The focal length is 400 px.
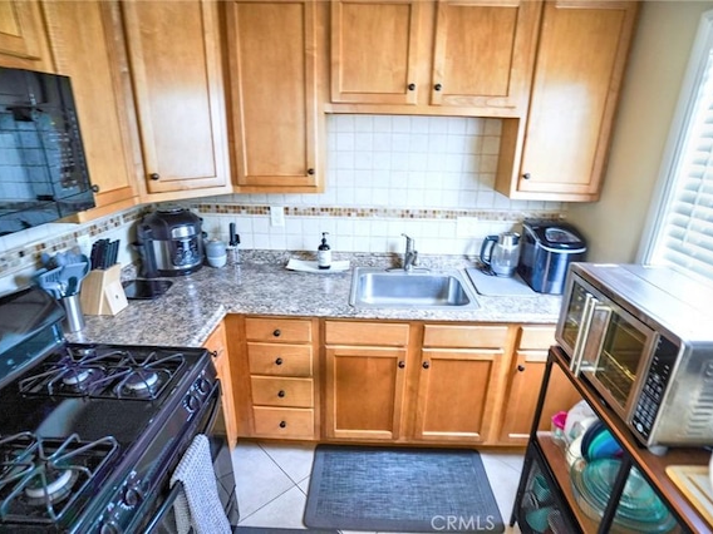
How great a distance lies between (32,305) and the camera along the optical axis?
1.28m

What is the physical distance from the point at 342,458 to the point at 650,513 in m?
1.32

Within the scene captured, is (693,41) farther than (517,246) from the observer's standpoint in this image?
No

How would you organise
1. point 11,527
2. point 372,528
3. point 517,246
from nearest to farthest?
1. point 11,527
2. point 372,528
3. point 517,246

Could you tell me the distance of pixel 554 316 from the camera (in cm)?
172

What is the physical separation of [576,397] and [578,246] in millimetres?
715

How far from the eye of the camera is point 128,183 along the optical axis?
5.17 ft

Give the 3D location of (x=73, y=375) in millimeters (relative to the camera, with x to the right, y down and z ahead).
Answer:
(-848, 326, 1191)

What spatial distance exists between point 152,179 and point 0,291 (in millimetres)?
653

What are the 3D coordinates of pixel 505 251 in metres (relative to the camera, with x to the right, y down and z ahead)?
(0.77, -0.08, 2.06)

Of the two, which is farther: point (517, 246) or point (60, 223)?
point (517, 246)

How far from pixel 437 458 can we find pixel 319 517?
66 cm

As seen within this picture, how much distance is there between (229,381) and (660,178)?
2.02 meters

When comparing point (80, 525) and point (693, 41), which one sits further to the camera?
point (693, 41)

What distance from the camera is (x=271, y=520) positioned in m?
1.73

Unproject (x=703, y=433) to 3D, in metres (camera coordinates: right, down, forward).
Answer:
(0.81, 0.39, 0.92)

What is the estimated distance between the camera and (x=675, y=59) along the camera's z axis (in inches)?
58.2

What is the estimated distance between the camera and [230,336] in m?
1.81

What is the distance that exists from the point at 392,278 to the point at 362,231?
0.33 metres

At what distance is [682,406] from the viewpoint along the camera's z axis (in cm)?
89

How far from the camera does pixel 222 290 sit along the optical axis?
1.88m

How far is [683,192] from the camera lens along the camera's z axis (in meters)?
1.46

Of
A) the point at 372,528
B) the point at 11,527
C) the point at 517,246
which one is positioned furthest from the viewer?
the point at 517,246
